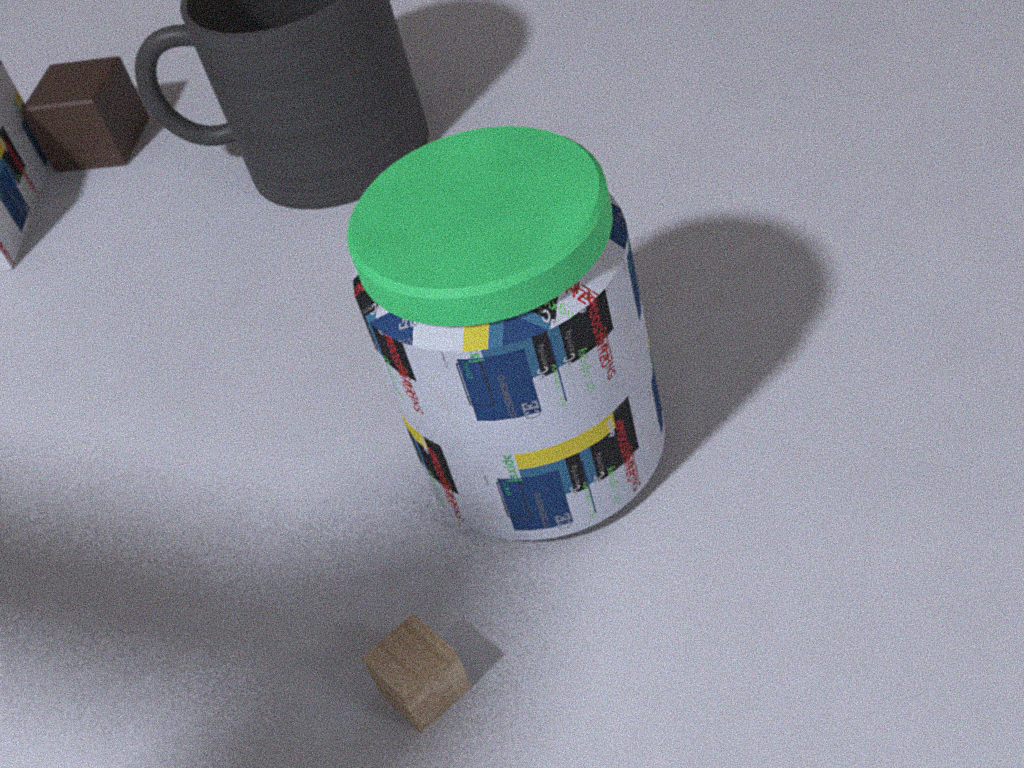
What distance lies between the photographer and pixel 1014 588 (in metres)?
0.411

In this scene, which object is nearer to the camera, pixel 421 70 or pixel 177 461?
pixel 177 461

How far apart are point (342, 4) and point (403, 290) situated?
227 mm

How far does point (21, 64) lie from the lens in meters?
0.792

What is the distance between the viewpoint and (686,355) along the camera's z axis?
1.672ft

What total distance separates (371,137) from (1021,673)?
1.192 ft

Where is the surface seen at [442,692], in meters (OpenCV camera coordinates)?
(-0.022, 0.097, 0.417)

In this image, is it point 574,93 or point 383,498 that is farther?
point 574,93

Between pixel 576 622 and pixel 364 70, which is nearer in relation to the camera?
pixel 576 622

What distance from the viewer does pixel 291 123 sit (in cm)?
59.2

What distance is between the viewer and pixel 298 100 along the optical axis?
1.914 feet

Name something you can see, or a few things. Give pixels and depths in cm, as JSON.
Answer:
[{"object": "mug", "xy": [297, 92], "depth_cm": 58.1}]

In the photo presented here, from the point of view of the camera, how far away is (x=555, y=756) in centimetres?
40.4

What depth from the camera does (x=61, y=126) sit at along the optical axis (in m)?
0.674

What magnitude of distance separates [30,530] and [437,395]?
203 millimetres

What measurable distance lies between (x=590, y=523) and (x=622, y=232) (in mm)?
103

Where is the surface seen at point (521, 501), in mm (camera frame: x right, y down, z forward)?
(3, 39, 441)

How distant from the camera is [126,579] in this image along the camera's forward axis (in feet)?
1.608
